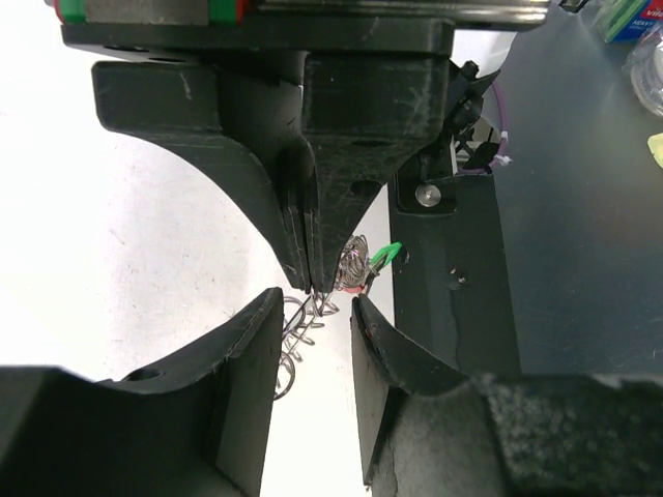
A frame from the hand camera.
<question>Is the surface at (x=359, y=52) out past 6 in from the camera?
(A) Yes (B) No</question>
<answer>B</answer>
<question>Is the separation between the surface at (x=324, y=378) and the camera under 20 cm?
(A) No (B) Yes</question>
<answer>A</answer>
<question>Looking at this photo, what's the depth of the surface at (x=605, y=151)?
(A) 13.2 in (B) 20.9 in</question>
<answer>B</answer>
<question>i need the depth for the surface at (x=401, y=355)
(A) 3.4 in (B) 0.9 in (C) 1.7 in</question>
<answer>A</answer>
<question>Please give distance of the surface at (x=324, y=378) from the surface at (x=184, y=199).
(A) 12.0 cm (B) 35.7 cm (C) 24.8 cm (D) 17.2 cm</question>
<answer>C</answer>
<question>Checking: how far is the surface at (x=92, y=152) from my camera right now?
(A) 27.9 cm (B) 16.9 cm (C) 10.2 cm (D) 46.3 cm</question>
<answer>D</answer>
